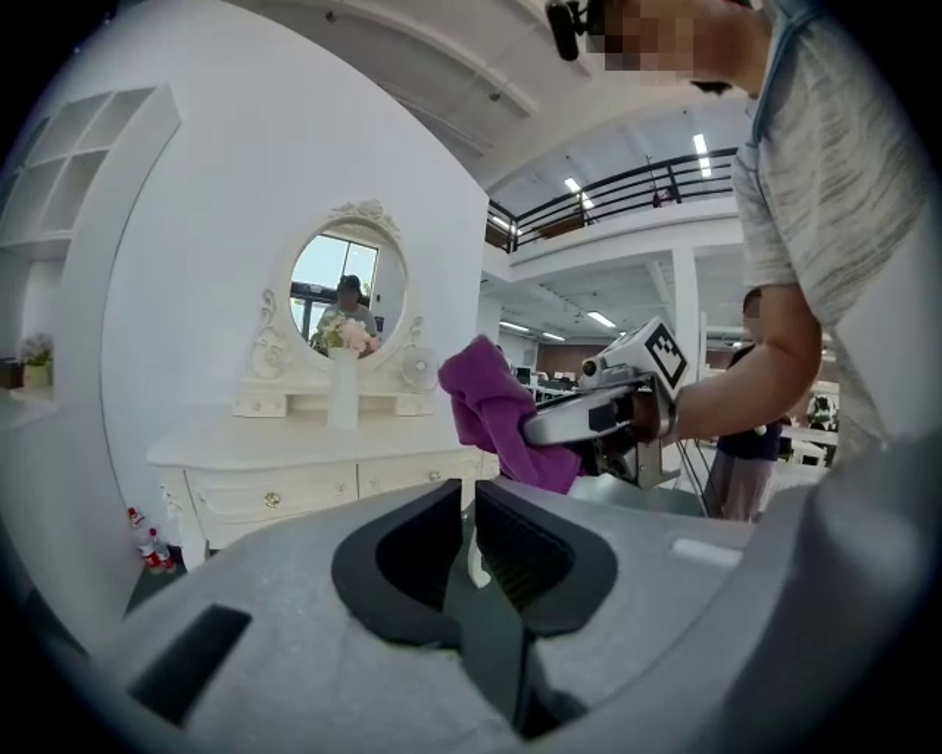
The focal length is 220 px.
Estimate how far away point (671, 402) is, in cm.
16.0
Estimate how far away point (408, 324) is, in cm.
91.6
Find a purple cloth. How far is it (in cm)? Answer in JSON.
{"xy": [489, 399], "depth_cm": 16.6}
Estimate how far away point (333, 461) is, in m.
0.432
